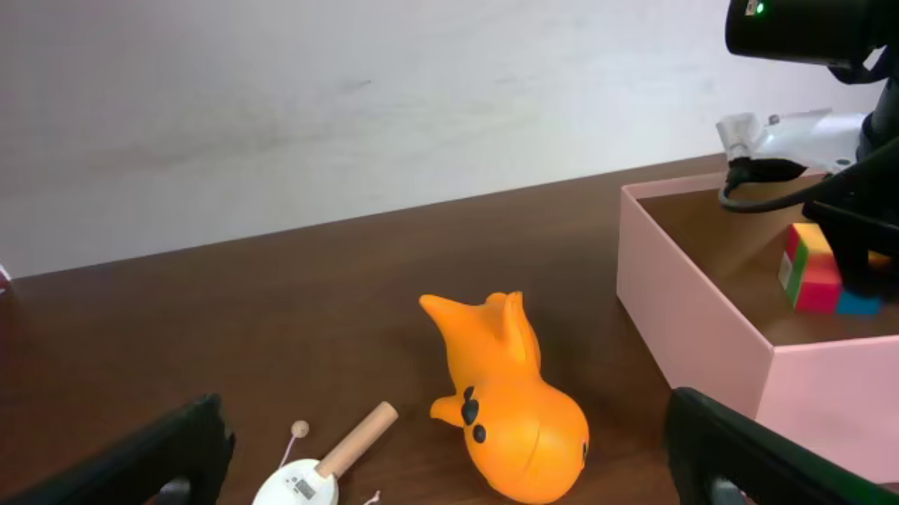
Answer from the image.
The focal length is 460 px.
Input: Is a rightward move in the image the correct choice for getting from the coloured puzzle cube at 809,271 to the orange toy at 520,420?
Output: No
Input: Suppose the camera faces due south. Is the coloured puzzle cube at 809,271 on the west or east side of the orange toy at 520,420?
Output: West
